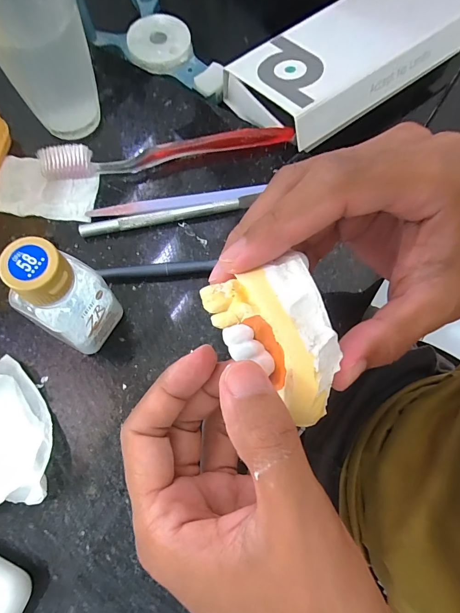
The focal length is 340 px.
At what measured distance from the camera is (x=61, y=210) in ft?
0.884

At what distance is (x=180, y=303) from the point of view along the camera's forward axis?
23.8cm

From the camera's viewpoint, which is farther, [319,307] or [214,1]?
[214,1]

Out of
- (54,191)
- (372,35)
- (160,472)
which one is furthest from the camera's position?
(372,35)

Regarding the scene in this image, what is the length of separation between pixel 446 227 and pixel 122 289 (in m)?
0.192

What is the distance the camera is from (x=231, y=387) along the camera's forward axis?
0.345 ft

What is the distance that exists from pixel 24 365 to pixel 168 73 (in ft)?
0.920

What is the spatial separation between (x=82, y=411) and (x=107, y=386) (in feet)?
0.073

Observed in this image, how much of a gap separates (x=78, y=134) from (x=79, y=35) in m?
0.059

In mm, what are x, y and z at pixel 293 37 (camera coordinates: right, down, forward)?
(52, -211, 337)

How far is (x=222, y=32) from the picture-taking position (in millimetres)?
493

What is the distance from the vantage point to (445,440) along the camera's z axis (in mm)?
303

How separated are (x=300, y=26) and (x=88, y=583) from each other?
1.464ft

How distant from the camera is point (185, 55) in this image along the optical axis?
351 mm

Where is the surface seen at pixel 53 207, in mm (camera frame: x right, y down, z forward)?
(-131, -65, 270)

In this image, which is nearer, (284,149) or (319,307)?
(319,307)

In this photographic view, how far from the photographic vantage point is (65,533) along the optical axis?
17.2 cm

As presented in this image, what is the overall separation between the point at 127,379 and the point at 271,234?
0.144 meters

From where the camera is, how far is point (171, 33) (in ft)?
1.170

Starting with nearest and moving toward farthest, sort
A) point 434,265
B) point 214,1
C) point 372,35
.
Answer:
point 434,265
point 372,35
point 214,1

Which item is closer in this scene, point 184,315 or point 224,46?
point 184,315

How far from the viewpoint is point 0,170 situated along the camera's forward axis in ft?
0.919

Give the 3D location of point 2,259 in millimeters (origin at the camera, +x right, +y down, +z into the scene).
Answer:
(-109, -18, 169)
